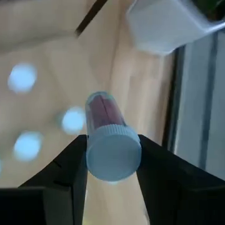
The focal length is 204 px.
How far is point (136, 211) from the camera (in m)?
0.334
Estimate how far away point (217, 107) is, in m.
1.715
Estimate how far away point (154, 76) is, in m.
0.411
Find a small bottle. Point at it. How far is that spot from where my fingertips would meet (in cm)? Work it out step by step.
Where the fingertips would meet: pixel (115, 145), depth ≈ 10.9 cm
Small bottle: pixel (109, 140), depth ≈ 8.8 cm
Ahead = object depth - fingertip depth = 8.8 - 10.9 = -2.1 cm
Right of the fingertips ≈ -0.5 cm
Down from the fingertips ≈ -0.6 cm
Total distance = √(ahead² + right² + down²) = √((-2.1)² + (-0.5)² + (-0.6)²) = 2.2 cm
